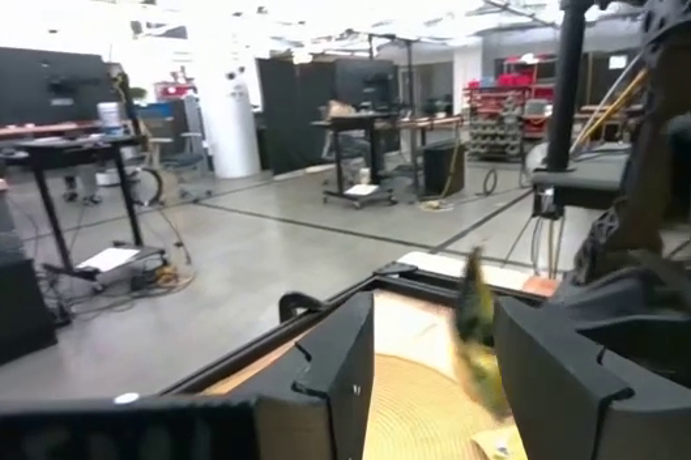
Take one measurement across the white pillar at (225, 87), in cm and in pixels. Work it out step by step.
Physical size ≈ 61.7 cm
Edge pixels: (198, 93), (245, 84)
Apparent size = √((245 − 198)² + (93 − 84)²) = 48 px
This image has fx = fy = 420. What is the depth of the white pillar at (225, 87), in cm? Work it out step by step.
Depth = focal length × physical size ÷ apparent size = 420 × 61.7 ÷ 48 = 539.9 cm
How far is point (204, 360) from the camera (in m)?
2.056
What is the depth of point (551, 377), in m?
0.075
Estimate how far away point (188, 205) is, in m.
5.128
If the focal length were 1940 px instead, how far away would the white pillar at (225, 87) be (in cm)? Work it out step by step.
Depth = focal length × physical size ÷ apparent size = 1940 × 61.7 ÷ 48 = 2493.7 cm
